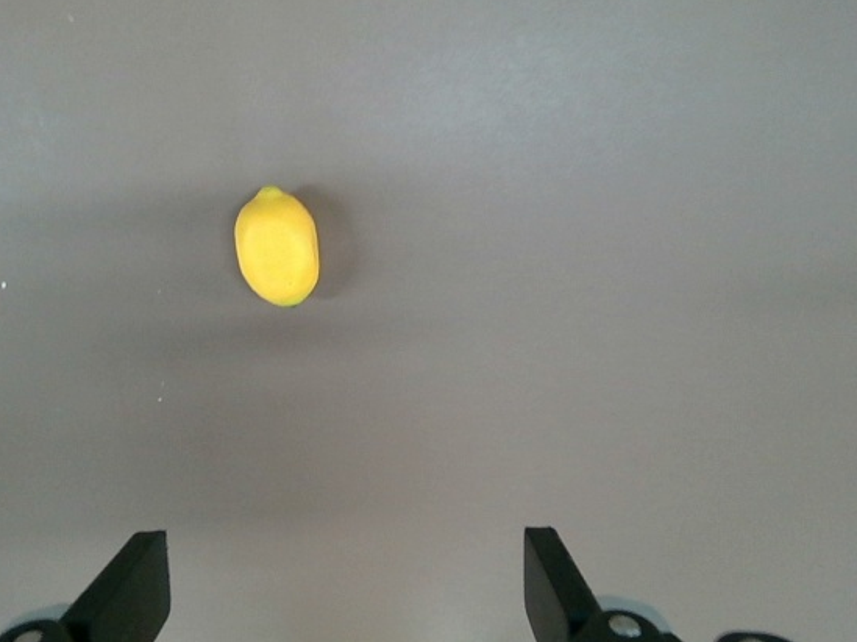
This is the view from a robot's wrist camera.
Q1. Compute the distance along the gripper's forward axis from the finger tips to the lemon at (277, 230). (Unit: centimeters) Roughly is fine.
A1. 29 cm

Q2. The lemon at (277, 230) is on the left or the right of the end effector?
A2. Left

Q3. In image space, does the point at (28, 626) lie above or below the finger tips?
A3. Below

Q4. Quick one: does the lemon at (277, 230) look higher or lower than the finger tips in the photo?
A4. Higher

